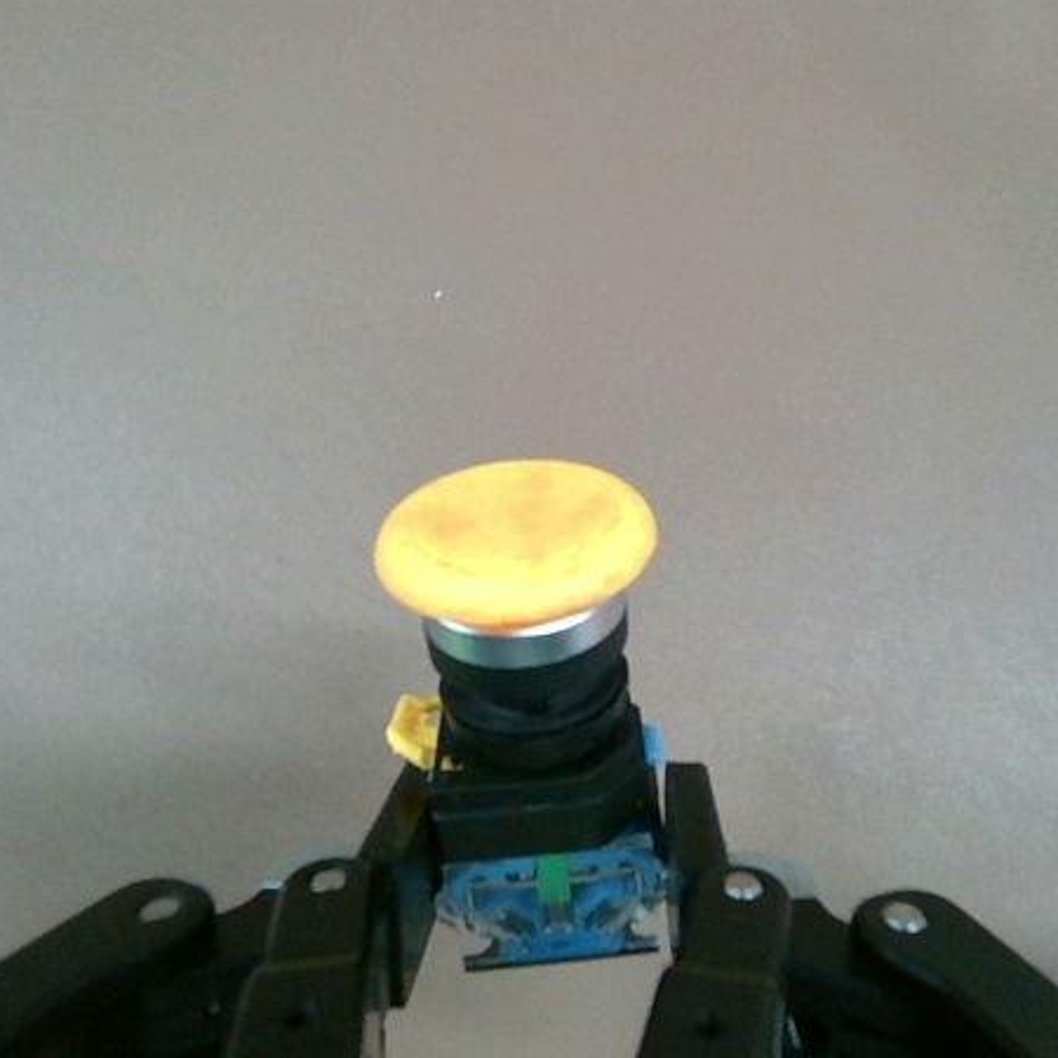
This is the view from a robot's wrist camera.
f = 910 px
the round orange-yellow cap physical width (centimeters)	3.7
